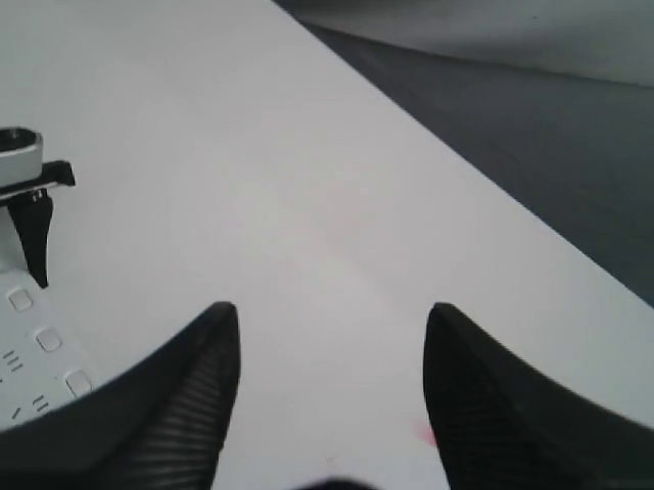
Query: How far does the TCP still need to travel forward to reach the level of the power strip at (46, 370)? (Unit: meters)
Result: 0.206 m.
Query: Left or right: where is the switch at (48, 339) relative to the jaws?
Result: Left.
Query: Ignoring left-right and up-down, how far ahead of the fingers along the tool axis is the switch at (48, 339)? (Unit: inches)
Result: 8.9 in.
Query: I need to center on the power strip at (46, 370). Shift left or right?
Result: Left.
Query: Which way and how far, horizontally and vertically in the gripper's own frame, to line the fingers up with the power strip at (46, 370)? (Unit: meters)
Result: Left 0.199 m, down 0.151 m.
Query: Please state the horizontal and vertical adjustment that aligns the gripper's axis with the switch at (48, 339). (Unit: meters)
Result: Left 0.205 m, down 0.138 m.
